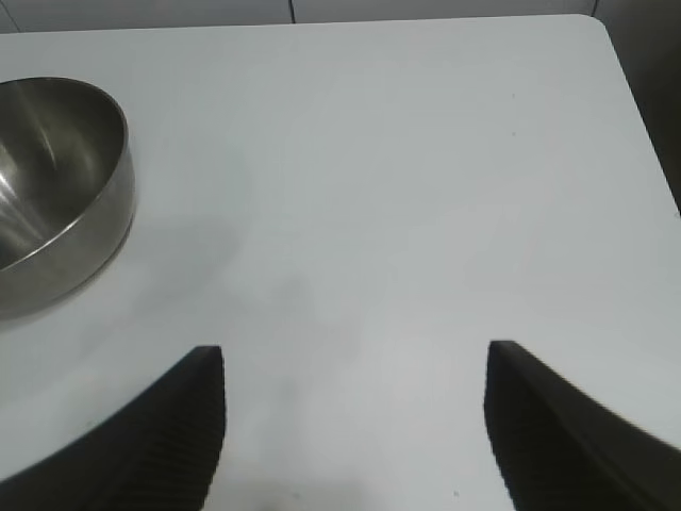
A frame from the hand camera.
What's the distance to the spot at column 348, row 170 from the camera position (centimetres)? 47.6
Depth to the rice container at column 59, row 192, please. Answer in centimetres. 46.0
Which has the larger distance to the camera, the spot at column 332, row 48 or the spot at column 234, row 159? spot at column 332, row 48
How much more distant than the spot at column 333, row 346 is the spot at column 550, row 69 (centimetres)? 20.1
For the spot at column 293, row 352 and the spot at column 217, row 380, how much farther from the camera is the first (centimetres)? 24.7
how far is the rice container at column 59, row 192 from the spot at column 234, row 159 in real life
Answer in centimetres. 14.7
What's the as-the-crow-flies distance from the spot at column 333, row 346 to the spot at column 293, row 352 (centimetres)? 2.7
